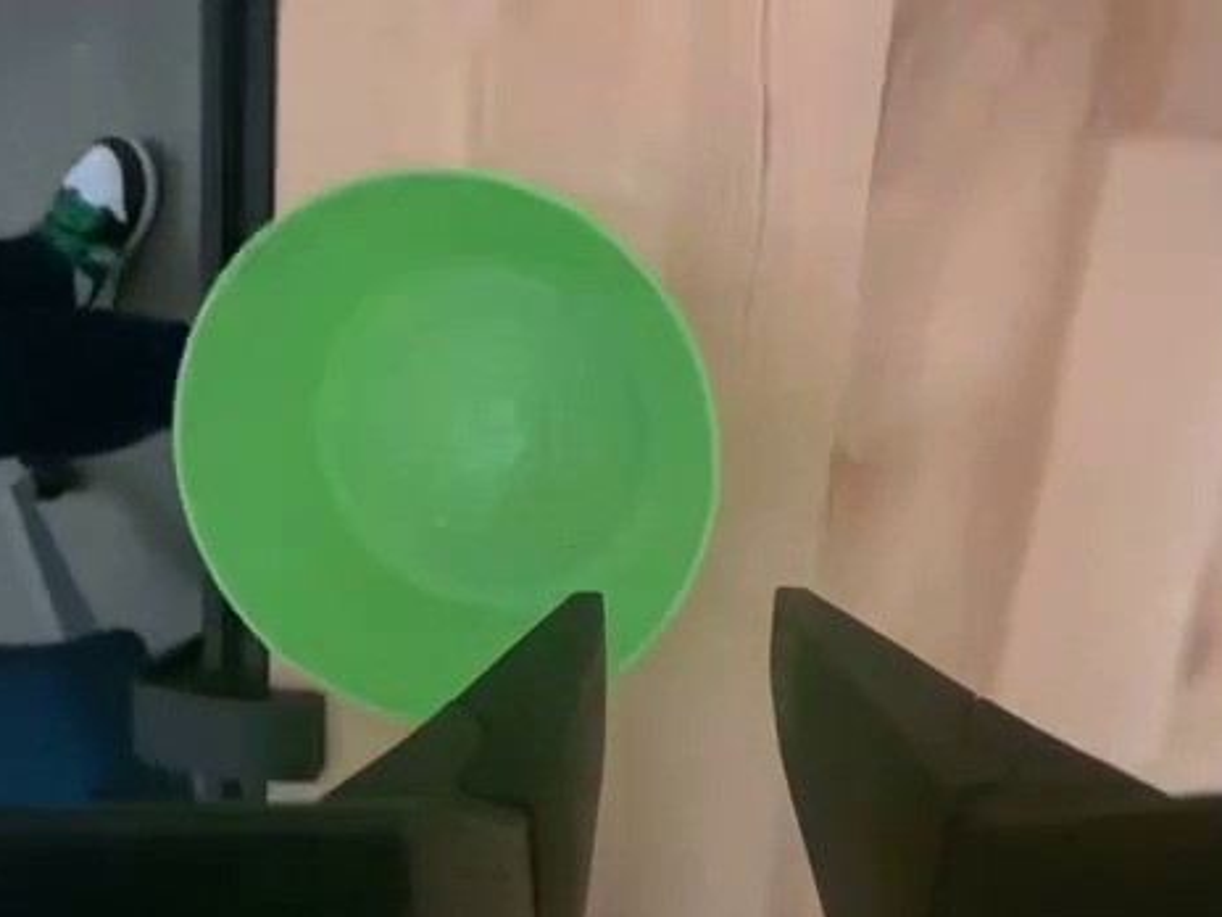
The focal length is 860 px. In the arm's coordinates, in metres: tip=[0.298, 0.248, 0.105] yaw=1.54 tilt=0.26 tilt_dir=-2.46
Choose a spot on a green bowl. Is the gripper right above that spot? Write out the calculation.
Green bowl: pixel (446, 436)
Spot straight below the gripper: (723, 511)
Offset right in the picture: about -0.074 m
Offset up in the picture: about 0.011 m
Picture right, in the arm's axes = (cos(yaw), sin(yaw)) = (cos(1.54), sin(1.54)) = (0.031, 1.000)
Picture up, in the arm's axes = (-sin(yaw), cos(yaw)) = (-1.000, 0.031)
Move = offset right * picture right + offset up * picture up = -0.074 * (0.031, 1.000) + 0.011 * (-1.000, 0.031) = (-0.013, -0.074) m
New position = tip + move = (0.298, 0.248) + (-0.013, -0.074) = (0.285, 0.174) m
Length of the move = sqrt((-0.013)^2 + (-0.074)^2) = 0.075 m
Lined up (within 0.02 m)? 0.075 >= 0.02, so no
